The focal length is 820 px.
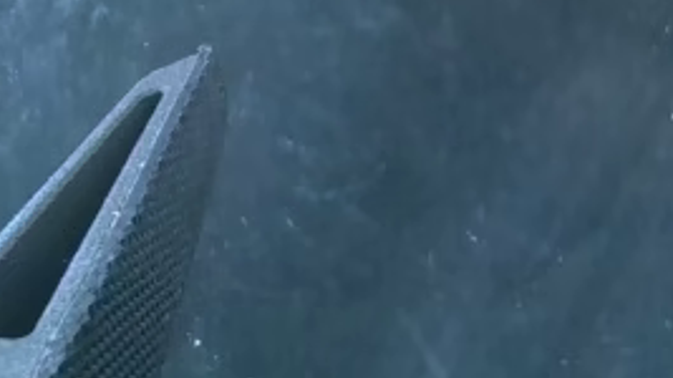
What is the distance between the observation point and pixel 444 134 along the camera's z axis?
0.915 feet

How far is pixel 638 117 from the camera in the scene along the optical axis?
25.7cm

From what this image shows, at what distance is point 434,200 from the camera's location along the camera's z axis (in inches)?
11.03

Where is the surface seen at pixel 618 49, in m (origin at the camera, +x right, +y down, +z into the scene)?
(0.094, -0.046, 0.259)

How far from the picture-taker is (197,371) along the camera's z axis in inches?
12.19

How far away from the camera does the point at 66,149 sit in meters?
0.33

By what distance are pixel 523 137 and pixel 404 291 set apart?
0.218 feet

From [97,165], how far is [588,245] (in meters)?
0.19

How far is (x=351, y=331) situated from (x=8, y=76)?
0.17 meters

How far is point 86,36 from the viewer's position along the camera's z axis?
1.056 feet

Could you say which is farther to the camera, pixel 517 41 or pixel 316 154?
pixel 316 154

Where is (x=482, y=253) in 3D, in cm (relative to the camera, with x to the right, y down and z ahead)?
(5.0, 2.2, 27.5)

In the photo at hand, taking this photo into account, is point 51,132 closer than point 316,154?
No

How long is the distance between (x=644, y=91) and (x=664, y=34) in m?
0.02

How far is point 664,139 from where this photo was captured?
25.5cm

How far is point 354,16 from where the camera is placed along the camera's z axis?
0.29 meters

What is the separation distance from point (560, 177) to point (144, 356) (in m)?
0.19

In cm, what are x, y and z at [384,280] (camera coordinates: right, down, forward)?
(1.8, 3.1, 28.6)

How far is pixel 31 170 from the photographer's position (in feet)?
1.08

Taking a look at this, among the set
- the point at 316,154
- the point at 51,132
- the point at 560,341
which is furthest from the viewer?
the point at 51,132

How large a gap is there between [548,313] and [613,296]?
22 mm

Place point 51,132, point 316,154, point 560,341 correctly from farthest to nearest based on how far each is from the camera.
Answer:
point 51,132 > point 316,154 > point 560,341
